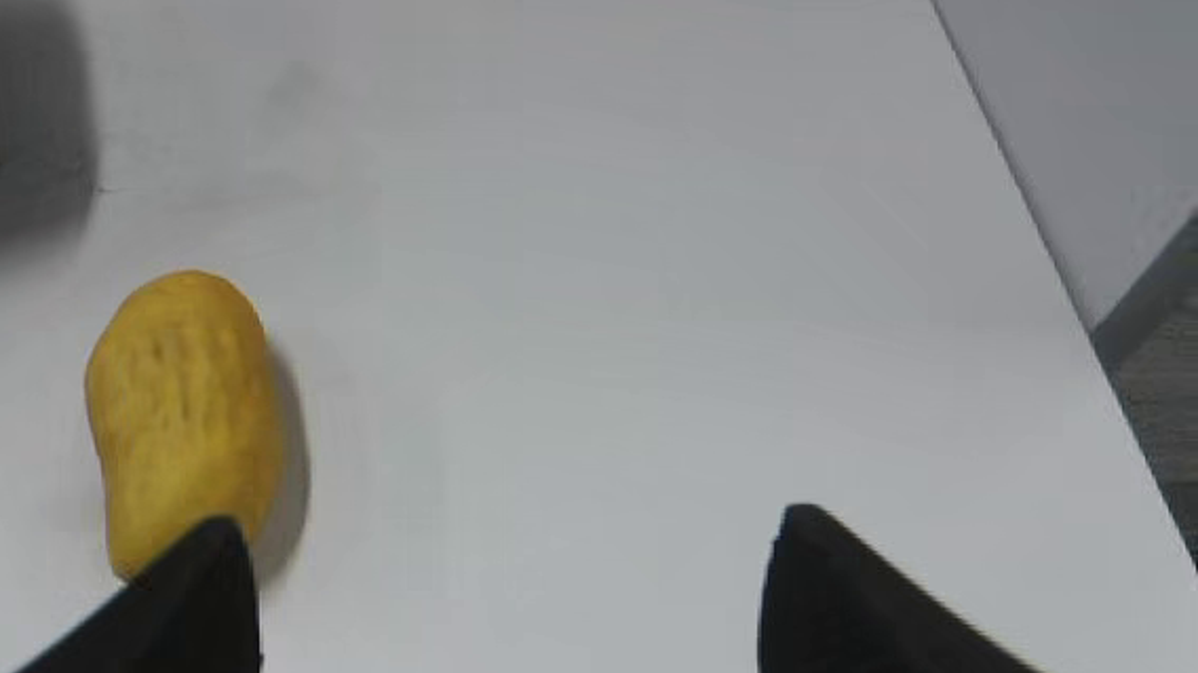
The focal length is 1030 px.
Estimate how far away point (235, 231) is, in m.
0.442
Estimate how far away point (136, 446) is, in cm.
32.7
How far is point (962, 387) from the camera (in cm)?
40.7
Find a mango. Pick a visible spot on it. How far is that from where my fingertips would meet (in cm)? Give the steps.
Where the fingertips would meet: pixel (517, 600), depth ~ 12.1 cm
Mango: pixel (182, 420), depth ~ 32.9 cm
Forward = object depth - fingertip depth = 32.9 - 12.1 = 20.8 cm
Right of the fingertips ~ -10.8 cm
Down from the fingertips ~ -1.4 cm
Straight-line distance = sqrt(forward**2 + right**2 + down**2) = sqrt(20.8**2 + (-10.8)**2 + (-1.4)**2) = 23.5 cm
